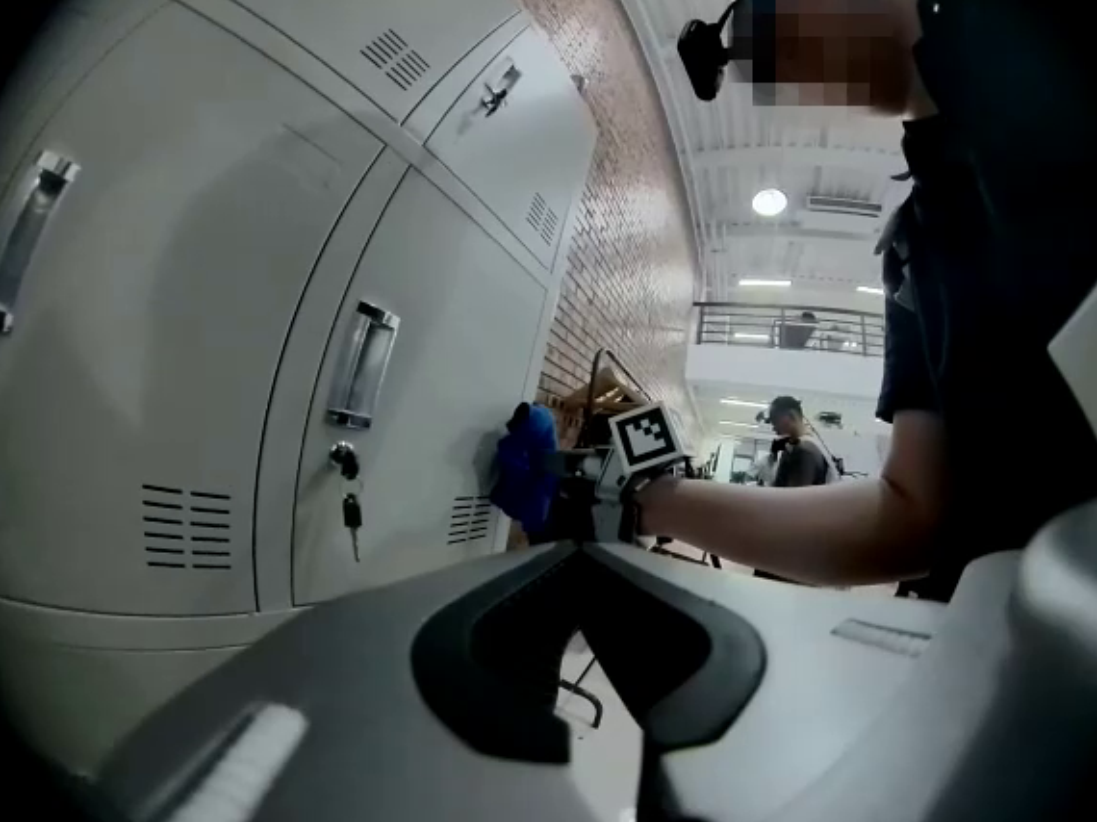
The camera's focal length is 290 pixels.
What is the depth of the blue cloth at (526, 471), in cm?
37.4
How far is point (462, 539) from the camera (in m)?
0.34
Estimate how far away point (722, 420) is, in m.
4.99
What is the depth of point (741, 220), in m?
4.21
